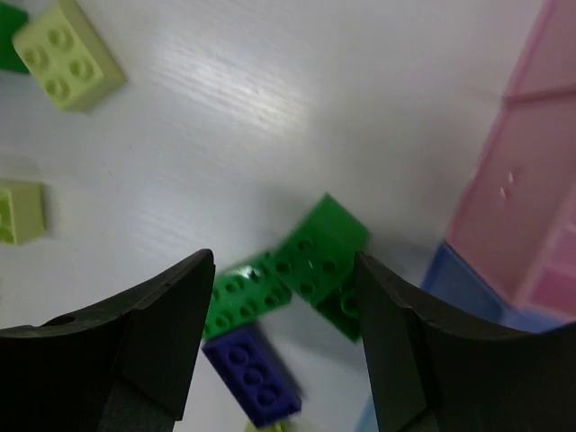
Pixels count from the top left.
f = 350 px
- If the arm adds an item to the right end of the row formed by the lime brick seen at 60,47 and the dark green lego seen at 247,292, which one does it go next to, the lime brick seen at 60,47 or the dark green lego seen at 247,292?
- The dark green lego
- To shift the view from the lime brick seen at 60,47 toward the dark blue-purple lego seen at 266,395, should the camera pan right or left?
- Right
